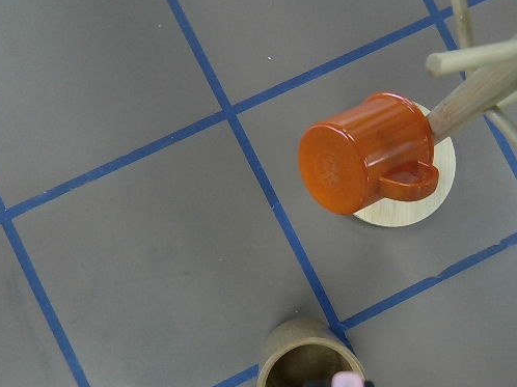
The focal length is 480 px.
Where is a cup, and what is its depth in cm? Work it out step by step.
Location: (366, 155)
Endpoints: (300, 166), (432, 140)
Apparent size = sqrt((432 - 300)^2 + (166 - 140)^2) = 135 px
Real size ≈ 9.2 cm
Distance = focal length * real size / apparent size = 480 * 9.2 / 135 = 32.7 cm
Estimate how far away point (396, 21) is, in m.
0.488
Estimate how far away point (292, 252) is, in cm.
47.0
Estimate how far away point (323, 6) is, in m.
0.484
